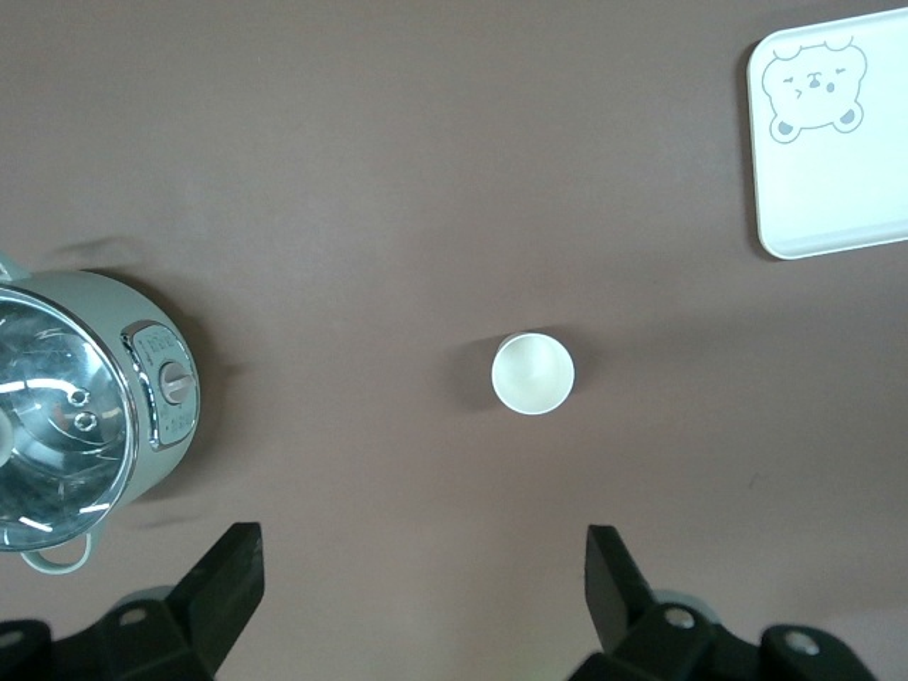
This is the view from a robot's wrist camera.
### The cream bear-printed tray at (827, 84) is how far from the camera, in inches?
21.4 inches from the camera.

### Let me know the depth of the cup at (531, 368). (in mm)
Close to 592 millimetres.

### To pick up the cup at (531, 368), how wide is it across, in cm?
Around 8.2 centimetres across.

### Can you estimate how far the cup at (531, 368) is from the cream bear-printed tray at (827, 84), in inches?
Somewhere around 16.1 inches.

